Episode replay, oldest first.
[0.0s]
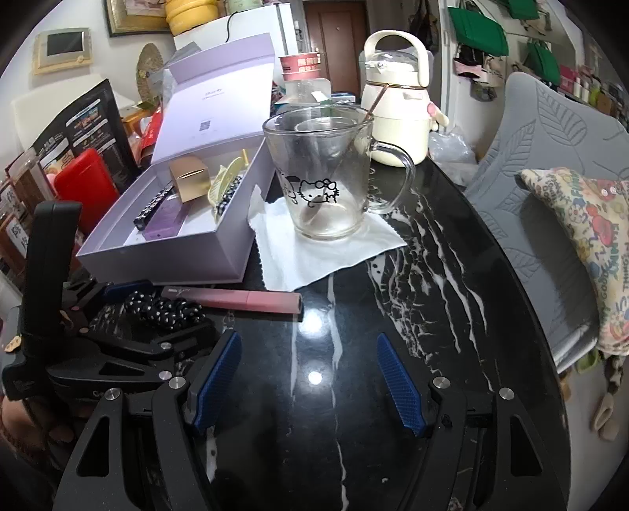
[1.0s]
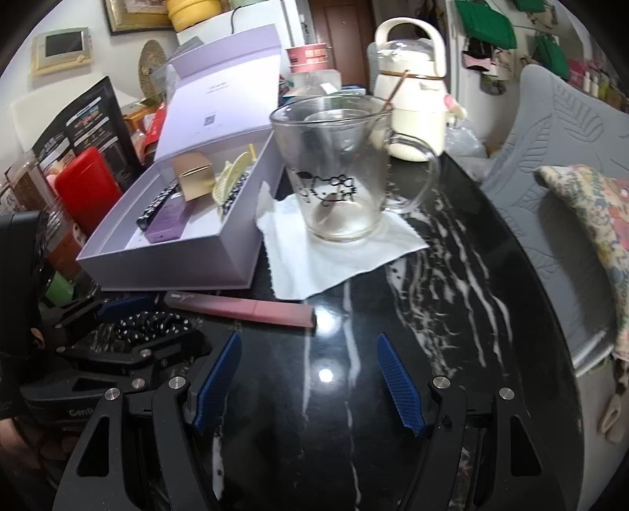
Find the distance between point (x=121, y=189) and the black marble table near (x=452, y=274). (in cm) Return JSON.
{"estimate_cm": 52.9}
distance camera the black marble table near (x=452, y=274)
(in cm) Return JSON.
{"estimate_cm": 16.4}
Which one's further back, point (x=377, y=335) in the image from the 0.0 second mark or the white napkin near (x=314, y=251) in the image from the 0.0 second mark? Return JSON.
{"estimate": "white napkin near (x=314, y=251) in the image from the 0.0 second mark"}
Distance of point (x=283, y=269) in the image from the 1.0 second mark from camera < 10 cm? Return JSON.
{"estimate": false}
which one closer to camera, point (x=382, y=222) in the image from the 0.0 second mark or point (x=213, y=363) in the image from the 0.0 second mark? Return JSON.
{"estimate": "point (x=213, y=363) in the image from the 0.0 second mark"}
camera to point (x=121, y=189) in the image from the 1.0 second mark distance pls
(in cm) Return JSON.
{"estimate_cm": 34.6}
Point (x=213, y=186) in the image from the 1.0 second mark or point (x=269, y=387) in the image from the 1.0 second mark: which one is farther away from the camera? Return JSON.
{"estimate": "point (x=213, y=186) in the image from the 1.0 second mark"}
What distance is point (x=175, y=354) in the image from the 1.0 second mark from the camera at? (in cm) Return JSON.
{"estimate_cm": 12.1}
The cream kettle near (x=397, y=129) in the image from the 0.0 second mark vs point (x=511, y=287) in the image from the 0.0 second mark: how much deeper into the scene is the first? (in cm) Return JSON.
{"estimate_cm": 8.9}
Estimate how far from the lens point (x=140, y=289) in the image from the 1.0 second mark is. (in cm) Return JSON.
{"estimate_cm": 20.7}
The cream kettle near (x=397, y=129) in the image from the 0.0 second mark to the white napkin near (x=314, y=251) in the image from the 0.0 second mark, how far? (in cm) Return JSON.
{"estimate_cm": 19.0}
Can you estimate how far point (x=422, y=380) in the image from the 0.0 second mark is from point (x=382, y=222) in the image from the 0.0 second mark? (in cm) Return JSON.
{"estimate_cm": 17.7}
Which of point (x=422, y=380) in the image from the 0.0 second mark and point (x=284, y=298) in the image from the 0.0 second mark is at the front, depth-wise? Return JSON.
{"estimate": "point (x=422, y=380) in the image from the 0.0 second mark"}
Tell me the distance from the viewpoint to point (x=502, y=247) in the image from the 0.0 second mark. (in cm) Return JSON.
{"estimate_cm": 30.6}
